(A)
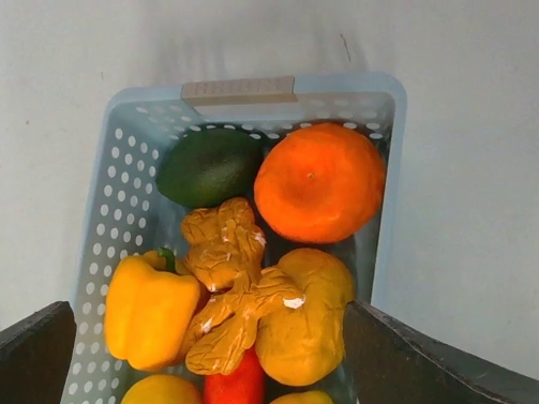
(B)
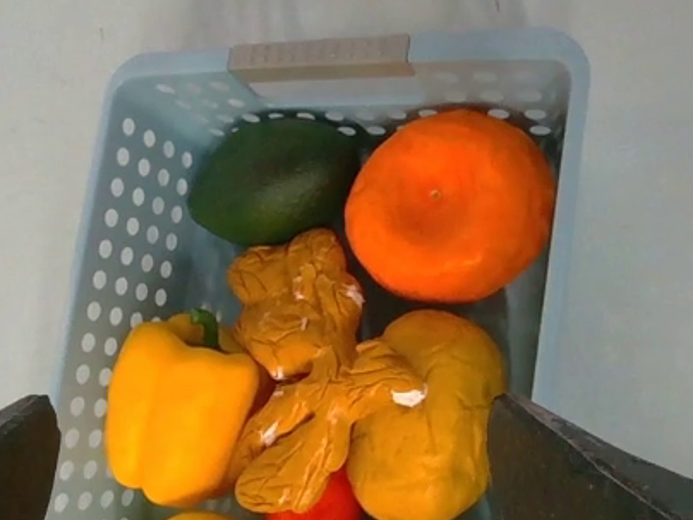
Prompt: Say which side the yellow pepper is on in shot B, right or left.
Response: Left

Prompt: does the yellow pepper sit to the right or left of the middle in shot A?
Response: Left

